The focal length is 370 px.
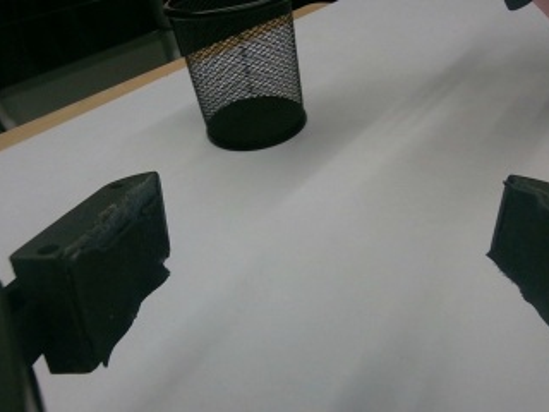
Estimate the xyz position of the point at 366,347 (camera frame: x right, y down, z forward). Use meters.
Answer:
(0.038, 0.058, 0.149)

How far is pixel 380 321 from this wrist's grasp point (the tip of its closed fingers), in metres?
0.07

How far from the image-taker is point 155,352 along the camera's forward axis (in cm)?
16.5

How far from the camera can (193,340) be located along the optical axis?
166 millimetres

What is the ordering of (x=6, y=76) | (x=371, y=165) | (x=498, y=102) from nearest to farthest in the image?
(x=371, y=165), (x=498, y=102), (x=6, y=76)

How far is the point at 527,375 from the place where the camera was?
0.13m

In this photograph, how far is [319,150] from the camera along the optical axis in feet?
0.88

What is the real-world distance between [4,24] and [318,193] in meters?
1.66

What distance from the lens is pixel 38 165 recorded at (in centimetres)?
32.0

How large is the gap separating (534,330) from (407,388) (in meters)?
0.06

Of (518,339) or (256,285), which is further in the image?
(256,285)

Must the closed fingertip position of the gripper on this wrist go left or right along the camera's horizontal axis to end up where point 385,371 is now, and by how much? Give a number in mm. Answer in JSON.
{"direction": "right", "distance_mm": 23}

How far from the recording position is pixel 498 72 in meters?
0.32

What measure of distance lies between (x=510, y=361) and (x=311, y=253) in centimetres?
9.9

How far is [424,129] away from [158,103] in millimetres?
258

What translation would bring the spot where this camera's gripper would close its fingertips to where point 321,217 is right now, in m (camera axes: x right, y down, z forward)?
(0.008, 0.000, 0.103)

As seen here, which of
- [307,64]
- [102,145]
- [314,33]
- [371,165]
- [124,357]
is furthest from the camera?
[314,33]

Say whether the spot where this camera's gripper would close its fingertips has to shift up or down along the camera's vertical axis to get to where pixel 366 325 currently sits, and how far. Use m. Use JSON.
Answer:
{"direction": "down", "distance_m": 0.045}

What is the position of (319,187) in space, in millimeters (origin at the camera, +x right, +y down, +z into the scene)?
(29, -11, 235)

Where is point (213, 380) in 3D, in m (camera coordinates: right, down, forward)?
(-0.024, 0.070, 0.150)

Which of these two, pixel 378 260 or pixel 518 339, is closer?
pixel 518 339

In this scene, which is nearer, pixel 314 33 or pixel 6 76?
pixel 314 33

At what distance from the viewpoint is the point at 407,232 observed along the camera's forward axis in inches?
7.61

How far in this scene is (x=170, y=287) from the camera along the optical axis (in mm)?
192

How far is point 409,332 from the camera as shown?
151 mm

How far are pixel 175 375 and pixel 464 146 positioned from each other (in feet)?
0.73

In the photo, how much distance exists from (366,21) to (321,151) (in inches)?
12.65
